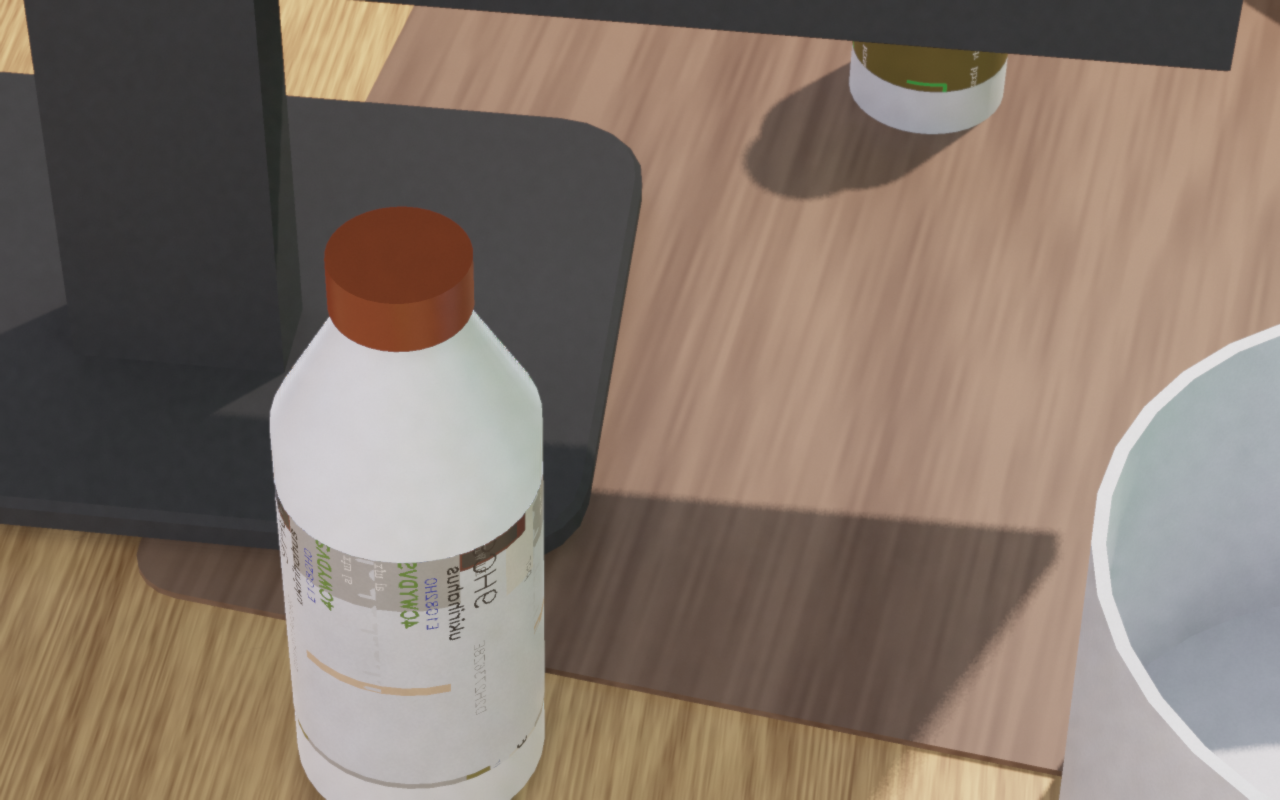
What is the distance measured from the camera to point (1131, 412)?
824mm

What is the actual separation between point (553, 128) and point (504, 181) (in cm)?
2.7

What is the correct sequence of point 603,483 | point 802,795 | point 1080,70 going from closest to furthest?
point 802,795 < point 603,483 < point 1080,70

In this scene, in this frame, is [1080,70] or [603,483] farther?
[1080,70]

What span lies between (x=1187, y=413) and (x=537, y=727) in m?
0.163

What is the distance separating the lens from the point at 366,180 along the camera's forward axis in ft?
2.861

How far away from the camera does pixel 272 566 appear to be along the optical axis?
2.558 feet

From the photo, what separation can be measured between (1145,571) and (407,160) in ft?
0.849

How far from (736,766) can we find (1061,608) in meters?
0.094

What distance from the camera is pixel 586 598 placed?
774 millimetres

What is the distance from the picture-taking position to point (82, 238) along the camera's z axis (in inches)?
31.15

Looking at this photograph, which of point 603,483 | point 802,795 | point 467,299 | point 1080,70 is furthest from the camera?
point 1080,70

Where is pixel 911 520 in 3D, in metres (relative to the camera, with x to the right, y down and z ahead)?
(0.068, 0.030, 0.795)

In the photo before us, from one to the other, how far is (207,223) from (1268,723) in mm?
283

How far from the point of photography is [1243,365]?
0.705 m

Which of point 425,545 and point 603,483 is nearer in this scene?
point 425,545

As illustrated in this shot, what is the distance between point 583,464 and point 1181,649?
15.4cm

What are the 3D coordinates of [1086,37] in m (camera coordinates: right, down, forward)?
(0.105, -0.085, 0.748)

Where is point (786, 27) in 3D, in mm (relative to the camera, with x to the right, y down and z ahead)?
(35, -89, 755)

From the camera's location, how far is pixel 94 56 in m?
0.751

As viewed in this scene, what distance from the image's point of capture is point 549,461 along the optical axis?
794 mm

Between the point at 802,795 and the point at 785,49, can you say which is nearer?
the point at 802,795

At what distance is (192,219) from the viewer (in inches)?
30.82
